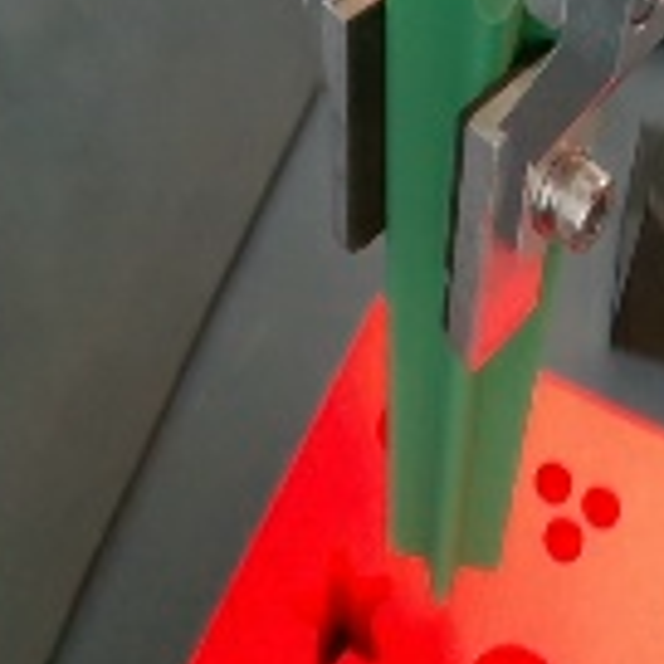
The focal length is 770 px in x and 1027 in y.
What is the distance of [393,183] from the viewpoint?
13.7cm

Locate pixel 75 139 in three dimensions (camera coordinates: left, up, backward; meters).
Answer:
(0.121, 0.068, -0.378)

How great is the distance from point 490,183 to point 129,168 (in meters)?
0.316

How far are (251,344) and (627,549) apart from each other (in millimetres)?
208

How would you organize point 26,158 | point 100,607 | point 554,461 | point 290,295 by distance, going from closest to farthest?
point 554,461 → point 100,607 → point 26,158 → point 290,295

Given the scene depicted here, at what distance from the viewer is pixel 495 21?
11.4 centimetres

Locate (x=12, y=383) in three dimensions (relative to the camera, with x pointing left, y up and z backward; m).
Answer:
(0.135, -0.017, -0.332)

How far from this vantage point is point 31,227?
353 mm

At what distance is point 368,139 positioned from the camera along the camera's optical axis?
0.135m

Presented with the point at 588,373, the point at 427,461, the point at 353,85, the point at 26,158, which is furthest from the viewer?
the point at 588,373

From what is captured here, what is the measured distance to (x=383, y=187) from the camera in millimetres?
142

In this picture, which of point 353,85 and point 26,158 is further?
point 26,158

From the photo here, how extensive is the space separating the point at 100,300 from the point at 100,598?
0.104m

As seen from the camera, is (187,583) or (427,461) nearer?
(427,461)

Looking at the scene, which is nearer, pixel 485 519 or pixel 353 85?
pixel 353 85

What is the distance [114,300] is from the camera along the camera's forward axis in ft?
1.230

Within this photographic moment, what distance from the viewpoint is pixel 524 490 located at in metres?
0.299

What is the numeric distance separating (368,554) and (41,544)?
0.142m

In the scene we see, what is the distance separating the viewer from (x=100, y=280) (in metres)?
0.371

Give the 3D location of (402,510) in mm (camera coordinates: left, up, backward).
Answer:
(-18, -34, -194)

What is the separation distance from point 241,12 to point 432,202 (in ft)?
1.206

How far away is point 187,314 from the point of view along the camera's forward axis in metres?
0.403

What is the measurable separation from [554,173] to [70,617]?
289mm
